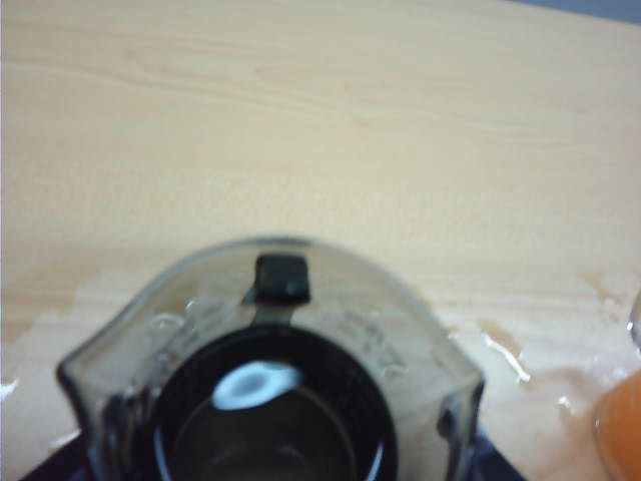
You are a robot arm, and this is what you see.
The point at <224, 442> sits 12.1 cm from the camera.
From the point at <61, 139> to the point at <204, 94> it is 7.1 cm.
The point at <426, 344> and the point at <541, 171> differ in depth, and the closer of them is the point at <426, 344>.
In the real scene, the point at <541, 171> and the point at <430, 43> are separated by 14.2 cm, point to point.
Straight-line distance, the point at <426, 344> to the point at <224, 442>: 7.2 cm.
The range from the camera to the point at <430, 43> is 33.1 cm.
